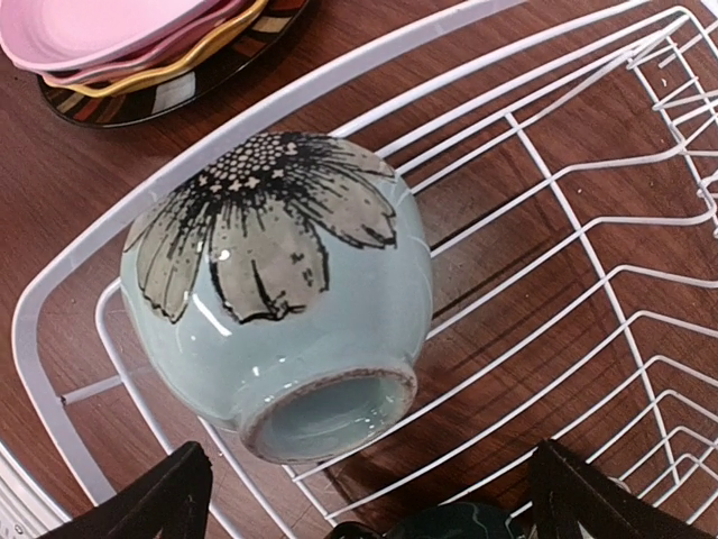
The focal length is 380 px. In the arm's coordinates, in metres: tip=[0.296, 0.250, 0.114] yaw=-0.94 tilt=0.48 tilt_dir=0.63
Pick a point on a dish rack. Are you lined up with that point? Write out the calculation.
Dish rack: pixel (607, 55)
Spot straight below the gripper: (370, 439)
Error right in the picture ≈ 0.165 m
Error up in the picture ≈ 0.201 m
Picture right, in the arm's axes = (cos(yaw), sin(yaw)) = (cos(-0.94), sin(-0.94)) = (0.590, -0.808)
Picture up, in the arm's axes = (-sin(yaw), cos(yaw)) = (0.808, 0.590)
Move = error right × picture right + error up × picture up = 0.165 × (0.590, -0.808) + 0.201 × (0.808, 0.590) = (0.260, -0.015) m
Target = tip + move = (0.296, 0.250) + (0.260, -0.015) = (0.556, 0.235) m
Distance to move = √(0.260² + (-0.015)²) = 0.260 m
Lined up (within 0.02 m)? 0.260 ≥ 0.02, so no
